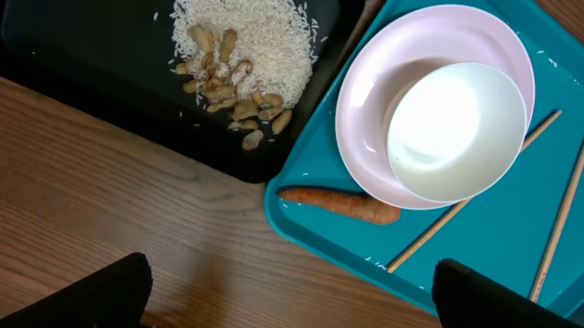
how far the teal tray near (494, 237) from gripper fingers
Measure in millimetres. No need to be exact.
344 mm
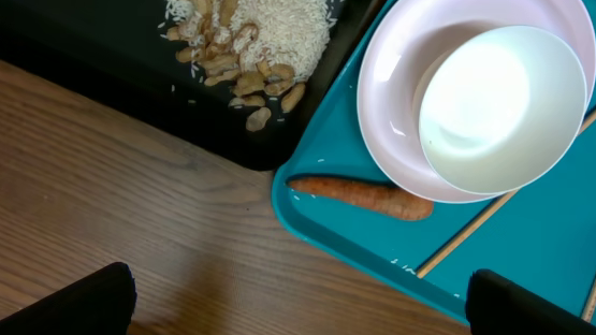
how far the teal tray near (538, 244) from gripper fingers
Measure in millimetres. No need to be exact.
344 mm
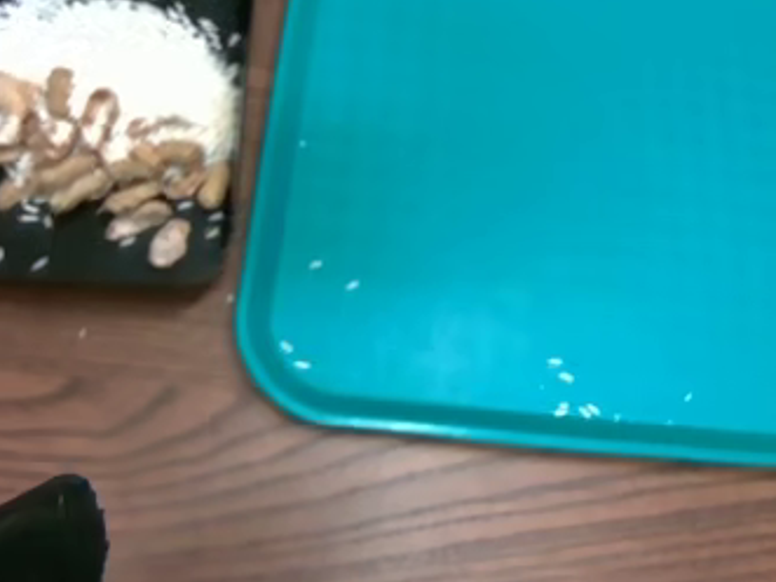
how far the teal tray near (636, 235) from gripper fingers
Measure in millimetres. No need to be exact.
307 mm
